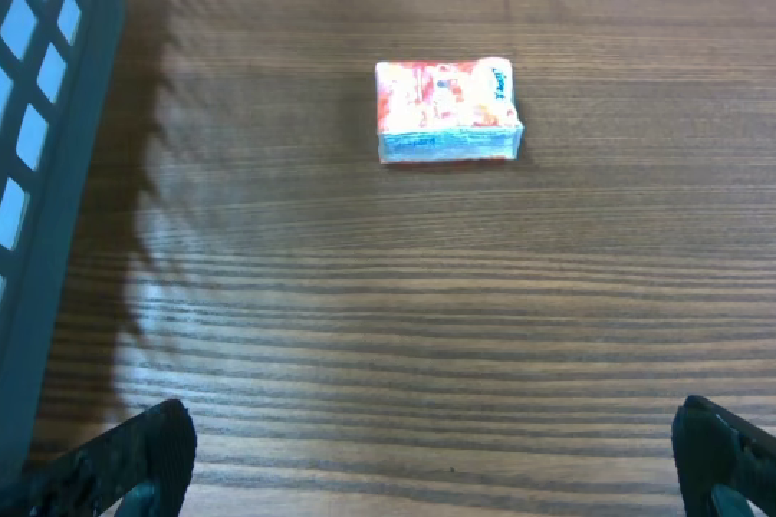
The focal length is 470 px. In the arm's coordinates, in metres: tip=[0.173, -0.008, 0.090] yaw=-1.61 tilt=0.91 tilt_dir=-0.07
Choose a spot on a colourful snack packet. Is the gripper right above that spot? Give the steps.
Colourful snack packet: at (450, 121)
Where the gripper would land: (424, 456)
Offset right in the image: about 0.009 m
Offset up in the image: about 0.154 m
Image right, in the arm's axes = (cos(yaw), sin(yaw)) = (cos(-1.61), sin(-1.61)) = (-0.039, -0.999)
Image up, in the arm's axes = (-sin(yaw), cos(yaw)) = (0.999, -0.039)
Move = offset right * image right + offset up * image up = 0.009 * (-0.039, -0.999) + 0.154 * (0.999, -0.039) = (0.153, -0.015) m
Goal = tip + move = (0.173, -0.008) + (0.153, -0.015) = (0.326, -0.023) m
Length of the move = sqrt(0.153^2 + (-0.015)^2) = 0.154 m
Lined up (within 0.02 m)? 0.154 >= 0.02, so no
